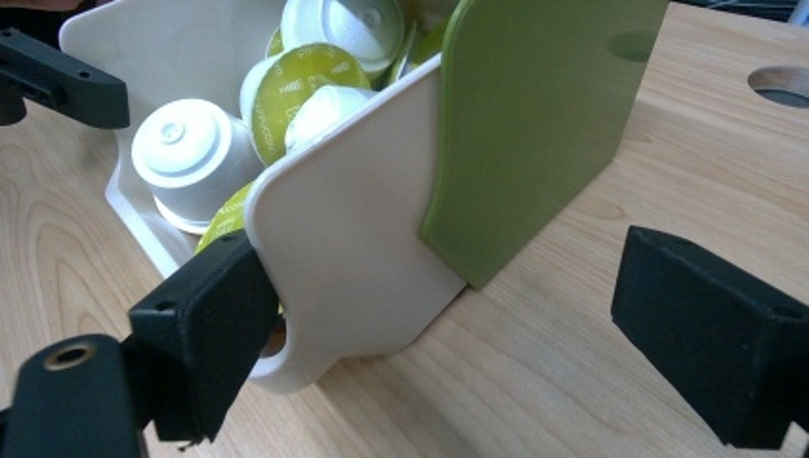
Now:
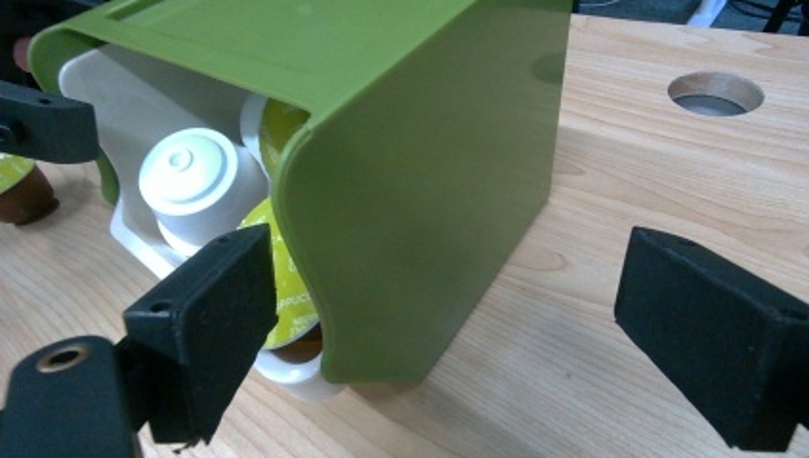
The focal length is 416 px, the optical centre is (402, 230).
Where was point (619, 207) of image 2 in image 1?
[682, 174]
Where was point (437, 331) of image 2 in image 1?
[503, 243]
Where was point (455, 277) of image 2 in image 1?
[529, 194]
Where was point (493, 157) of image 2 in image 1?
[586, 87]
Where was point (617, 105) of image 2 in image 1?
[693, 87]
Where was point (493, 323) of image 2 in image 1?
[549, 253]
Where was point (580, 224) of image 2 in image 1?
[642, 184]
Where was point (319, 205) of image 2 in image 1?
[468, 61]
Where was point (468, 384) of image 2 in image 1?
[520, 298]
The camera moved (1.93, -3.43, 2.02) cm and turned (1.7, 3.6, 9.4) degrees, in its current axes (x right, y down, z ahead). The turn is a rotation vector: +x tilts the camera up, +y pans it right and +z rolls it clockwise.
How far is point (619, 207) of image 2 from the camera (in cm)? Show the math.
Same point in image 1: (682, 174)
Lens distortion: small
With the camera's turn undone = (682, 174) rotated by (-1.7, -3.6, -9.4) degrees = (633, 147)
Shift in y = 147 - 207 = -60 px
Pixels from centre = 147 - 230 = -83 px
Depth = (focal length × move down - pixels from centre × move ahead) / shift = (416 × (-3.43) - (-83) × 2.02) / (-60) = (-1426.88 - (-167.66)) / (-60) = -1259.22 / (-60) = 21.0 cm
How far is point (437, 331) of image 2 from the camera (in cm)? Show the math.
Same point in image 1: (503, 243)
Lens distortion: small
With the camera's turn undone = (503, 243) rotated by (-1.7, -3.6, -9.4) degrees = (478, 241)
Shift in y = 241 - 331 = -90 px
Pixels from centre = 241 - 230 = 11 px
Depth = (focal length × move down - pixels from centre × move ahead) / shift = (416 × (-3.43) - 11 × 2.02) / (-90) = (-1426.88 - 22.22) / (-90) = -1449.1 / (-90) = 16.1 cm
